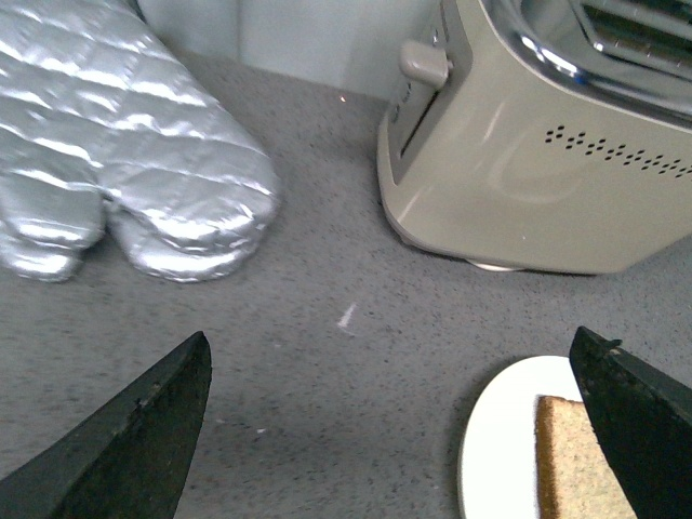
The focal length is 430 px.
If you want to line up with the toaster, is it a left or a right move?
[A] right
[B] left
[A] right
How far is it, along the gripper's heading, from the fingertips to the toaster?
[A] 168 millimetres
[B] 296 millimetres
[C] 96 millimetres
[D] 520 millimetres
[A] 168 millimetres
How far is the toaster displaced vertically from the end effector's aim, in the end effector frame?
5 millimetres up
